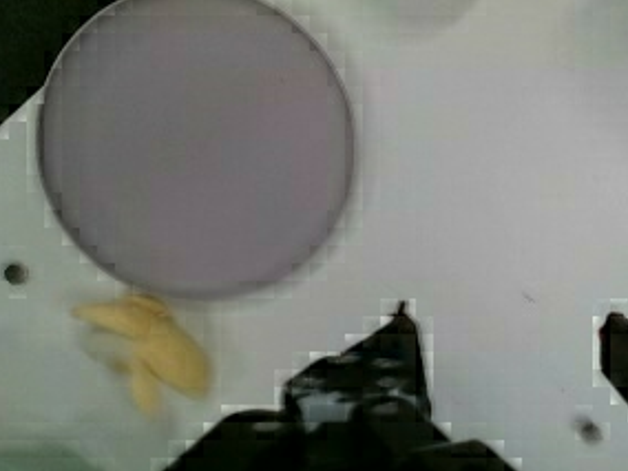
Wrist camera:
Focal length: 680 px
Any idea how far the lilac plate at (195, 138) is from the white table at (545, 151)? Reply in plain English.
Best guess: 260 millimetres.
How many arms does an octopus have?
Eight arms
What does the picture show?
A round lilac-grey disc like a plate and a blurry yellow object lie on a pale surface, with a black gripper at the bottom edge.
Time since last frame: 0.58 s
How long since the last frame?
0.58 s
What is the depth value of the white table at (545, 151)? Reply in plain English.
About 496 millimetres from the camera.
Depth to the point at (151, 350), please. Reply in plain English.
About 525 millimetres.
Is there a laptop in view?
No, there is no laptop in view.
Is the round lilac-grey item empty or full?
It looks empty.
